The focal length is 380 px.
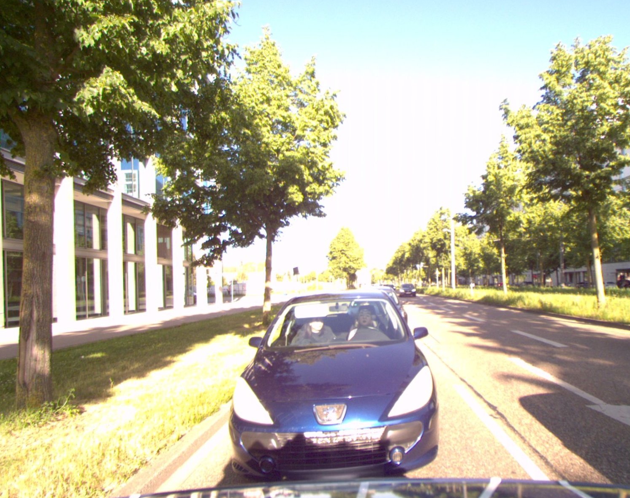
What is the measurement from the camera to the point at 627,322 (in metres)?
10.1

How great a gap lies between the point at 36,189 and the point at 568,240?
3872cm

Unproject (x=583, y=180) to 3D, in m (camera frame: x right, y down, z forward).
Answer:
(9.53, -2.43, 12.66)

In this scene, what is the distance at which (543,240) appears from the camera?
127 ft

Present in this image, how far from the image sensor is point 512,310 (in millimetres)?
18109

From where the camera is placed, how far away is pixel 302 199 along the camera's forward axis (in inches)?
529

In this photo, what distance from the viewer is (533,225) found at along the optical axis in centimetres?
4070

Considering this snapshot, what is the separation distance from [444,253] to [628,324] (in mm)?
32038

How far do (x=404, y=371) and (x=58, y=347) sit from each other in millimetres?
12609

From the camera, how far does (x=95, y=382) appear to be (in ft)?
24.1

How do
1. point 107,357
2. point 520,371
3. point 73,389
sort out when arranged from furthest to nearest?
point 107,357 → point 73,389 → point 520,371

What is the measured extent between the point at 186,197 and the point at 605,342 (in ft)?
42.5

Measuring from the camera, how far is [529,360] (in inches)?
280

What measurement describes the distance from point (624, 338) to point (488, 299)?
1362cm

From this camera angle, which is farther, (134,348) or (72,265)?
(72,265)

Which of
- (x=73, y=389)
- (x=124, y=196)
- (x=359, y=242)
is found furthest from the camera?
(x=359, y=242)

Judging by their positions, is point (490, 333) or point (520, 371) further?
point (490, 333)

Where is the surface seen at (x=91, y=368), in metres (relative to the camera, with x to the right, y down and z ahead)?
(-4.59, 2.54, 8.59)

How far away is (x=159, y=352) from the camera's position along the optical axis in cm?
1046

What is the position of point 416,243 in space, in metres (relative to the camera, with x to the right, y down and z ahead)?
(14.35, -0.67, 52.07)

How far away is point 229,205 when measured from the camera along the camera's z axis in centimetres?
1256

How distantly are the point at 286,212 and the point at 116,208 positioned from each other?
14.1 meters

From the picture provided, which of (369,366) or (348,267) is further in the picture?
(348,267)
